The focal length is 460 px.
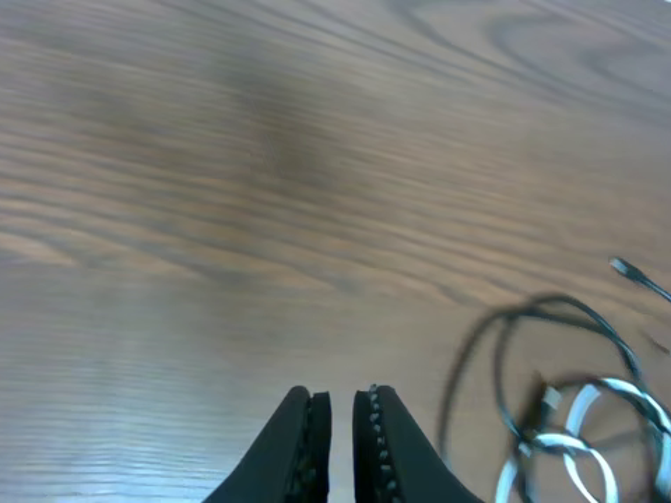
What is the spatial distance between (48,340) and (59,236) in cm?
6.1

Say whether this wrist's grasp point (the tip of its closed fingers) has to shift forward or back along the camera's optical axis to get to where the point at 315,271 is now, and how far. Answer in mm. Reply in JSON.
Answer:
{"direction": "forward", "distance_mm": 217}

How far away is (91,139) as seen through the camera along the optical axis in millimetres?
293

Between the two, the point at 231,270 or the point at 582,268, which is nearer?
the point at 231,270

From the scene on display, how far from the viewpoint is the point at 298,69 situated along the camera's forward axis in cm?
34.3

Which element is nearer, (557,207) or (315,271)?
(315,271)

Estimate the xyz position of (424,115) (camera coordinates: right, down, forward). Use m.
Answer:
(0.072, -0.110, 0.364)

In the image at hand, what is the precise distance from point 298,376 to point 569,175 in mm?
288

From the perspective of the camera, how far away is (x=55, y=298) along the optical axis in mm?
268

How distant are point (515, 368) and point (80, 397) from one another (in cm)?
29.1

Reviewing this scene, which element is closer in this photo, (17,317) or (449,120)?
(17,317)

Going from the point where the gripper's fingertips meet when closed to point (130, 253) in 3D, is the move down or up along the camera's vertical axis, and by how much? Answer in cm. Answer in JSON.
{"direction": "up", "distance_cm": 3.2}

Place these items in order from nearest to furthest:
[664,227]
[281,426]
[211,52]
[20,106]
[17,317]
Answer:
[281,426] < [17,317] < [20,106] < [211,52] < [664,227]

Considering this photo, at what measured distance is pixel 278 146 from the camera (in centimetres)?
32.6

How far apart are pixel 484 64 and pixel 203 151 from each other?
0.827 feet

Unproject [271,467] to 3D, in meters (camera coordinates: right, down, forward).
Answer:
(-0.009, 0.030, 0.063)

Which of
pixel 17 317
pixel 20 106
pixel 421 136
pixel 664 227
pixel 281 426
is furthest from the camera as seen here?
pixel 664 227

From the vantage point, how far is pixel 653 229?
40.3cm

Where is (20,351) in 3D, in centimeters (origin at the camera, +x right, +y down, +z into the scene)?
(-17.8, 5.7, 25.8)

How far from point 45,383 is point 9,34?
0.730 feet

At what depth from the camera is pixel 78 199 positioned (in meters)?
0.283

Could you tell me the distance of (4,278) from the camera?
26.4 centimetres

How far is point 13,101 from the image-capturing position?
11.24 inches

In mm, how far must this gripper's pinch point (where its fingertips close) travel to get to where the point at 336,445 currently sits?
216

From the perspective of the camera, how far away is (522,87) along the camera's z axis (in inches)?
15.65

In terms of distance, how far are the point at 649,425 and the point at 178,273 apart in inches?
14.97

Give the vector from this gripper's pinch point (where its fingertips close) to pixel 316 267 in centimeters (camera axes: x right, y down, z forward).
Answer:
(-1.3, -2.3, 21.8)
